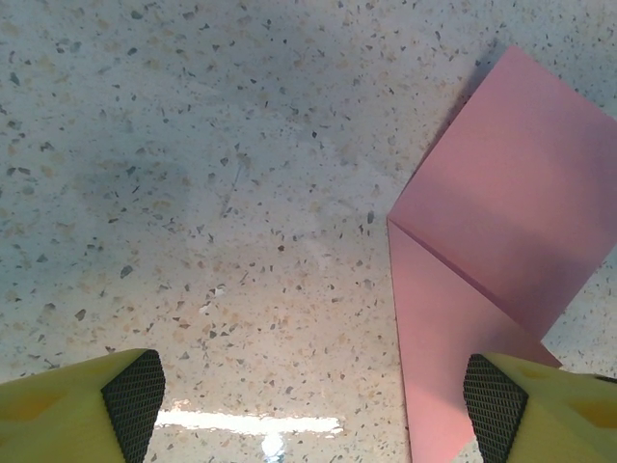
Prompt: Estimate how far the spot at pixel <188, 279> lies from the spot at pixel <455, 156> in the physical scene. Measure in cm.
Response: I get 12.6 centimeters.

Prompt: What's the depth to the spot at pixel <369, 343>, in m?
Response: It's 0.164 meters away.

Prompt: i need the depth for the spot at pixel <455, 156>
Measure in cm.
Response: Maybe 16.9 centimeters.

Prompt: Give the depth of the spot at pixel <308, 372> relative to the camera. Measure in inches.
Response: Somewhere near 6.0 inches.

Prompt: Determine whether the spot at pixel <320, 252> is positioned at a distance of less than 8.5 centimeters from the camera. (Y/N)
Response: N

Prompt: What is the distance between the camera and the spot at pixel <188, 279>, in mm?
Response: Roughly 131 millimeters from the viewpoint.

